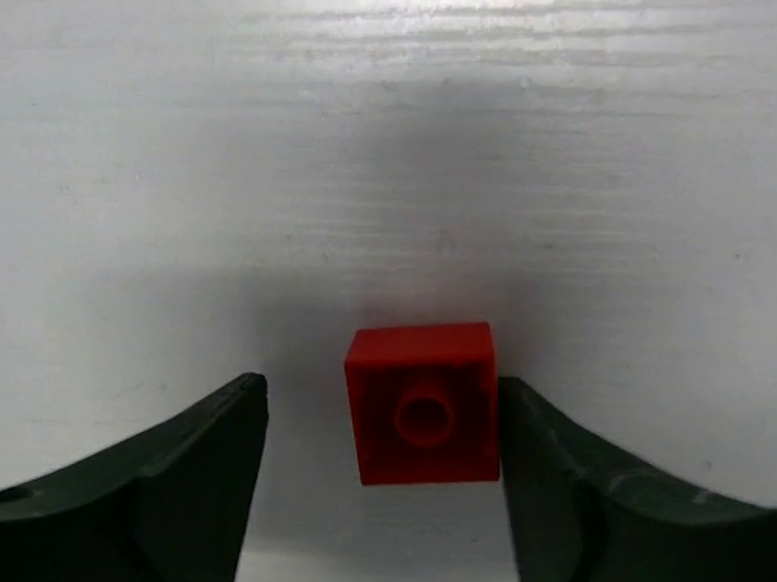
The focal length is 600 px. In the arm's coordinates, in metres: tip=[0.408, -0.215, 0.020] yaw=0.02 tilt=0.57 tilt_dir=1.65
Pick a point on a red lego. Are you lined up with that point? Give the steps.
Red lego: pixel (420, 380)
Spot straight below the gripper: (379, 389)
Offset right in the image ~ 0.010 m
Offset up in the image ~ 0.011 m
Image right, in the arm's axes = (cos(yaw), sin(yaw)) = (cos(0.02), sin(0.02)) = (1.000, 0.020)
Image up, in the arm's axes = (-sin(yaw), cos(yaw)) = (-0.020, 1.000)
Move = offset right * image right + offset up * image up = 0.010 * (1.000, 0.020) + 0.011 * (-0.020, 1.000) = (0.010, 0.011) m
Goal = tip + move = (0.408, -0.215) + (0.010, 0.011) = (0.418, -0.204) m
Length of the move = sqrt(0.010**2 + 0.011**2) = 0.015 m
Lined up (within 0.02 m)? 0.015 < 0.02, so yes
